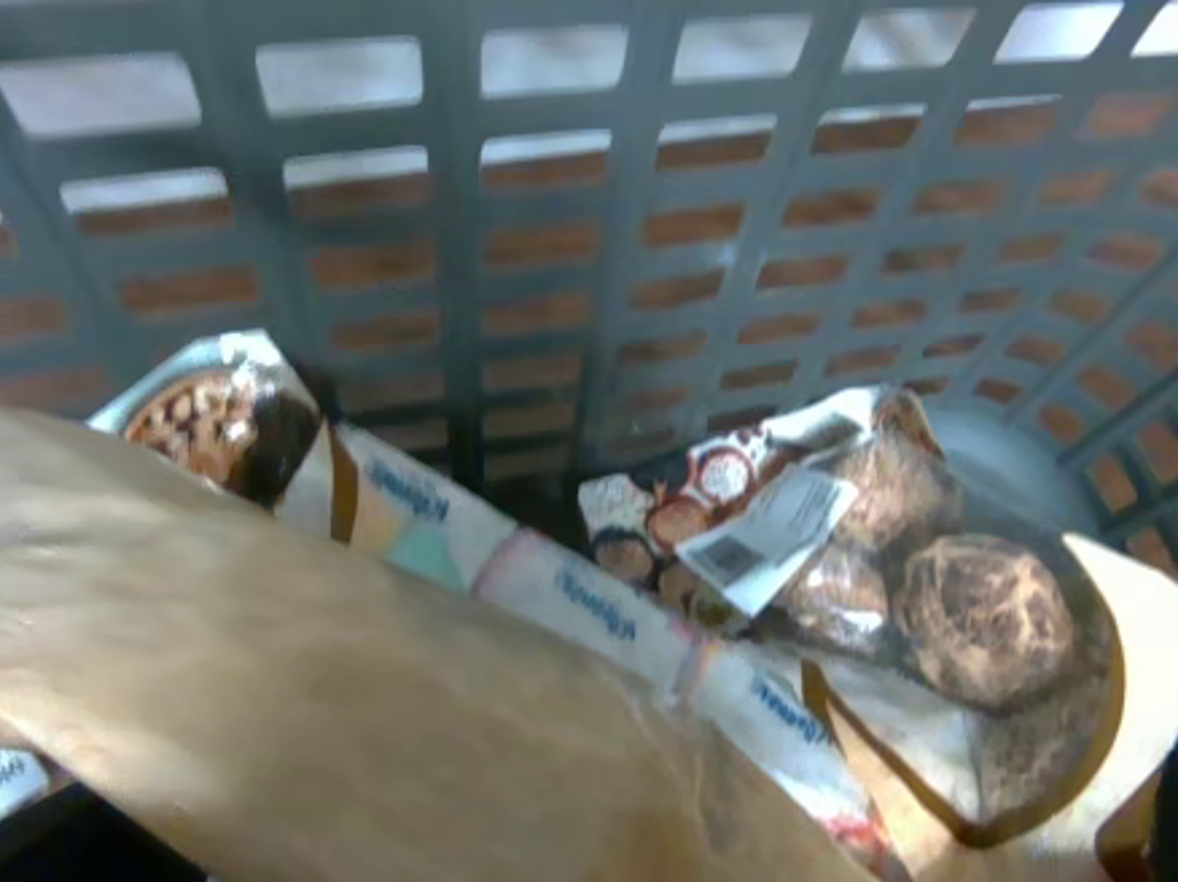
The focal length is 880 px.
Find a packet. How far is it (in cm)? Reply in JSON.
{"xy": [1007, 662], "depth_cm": 22.4}
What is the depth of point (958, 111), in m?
0.192
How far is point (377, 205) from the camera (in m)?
0.164
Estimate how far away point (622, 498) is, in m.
0.278
